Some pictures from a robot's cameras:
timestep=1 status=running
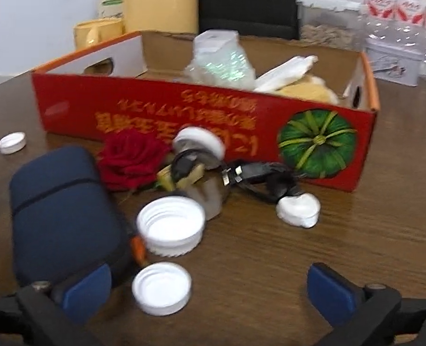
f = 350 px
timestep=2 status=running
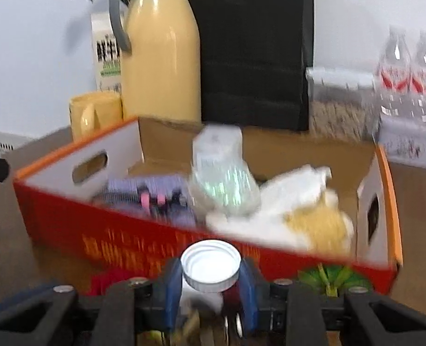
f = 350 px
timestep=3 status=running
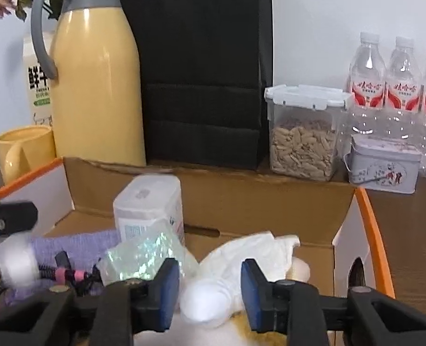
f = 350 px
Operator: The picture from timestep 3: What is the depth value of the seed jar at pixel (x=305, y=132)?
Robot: About 483 mm.
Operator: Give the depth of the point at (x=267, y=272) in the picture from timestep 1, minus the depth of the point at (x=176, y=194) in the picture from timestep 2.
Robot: -149 mm.
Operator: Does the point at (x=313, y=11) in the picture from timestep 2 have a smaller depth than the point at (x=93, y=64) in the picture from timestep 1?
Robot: No.
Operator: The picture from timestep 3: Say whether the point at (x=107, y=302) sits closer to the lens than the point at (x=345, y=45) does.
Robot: Yes.
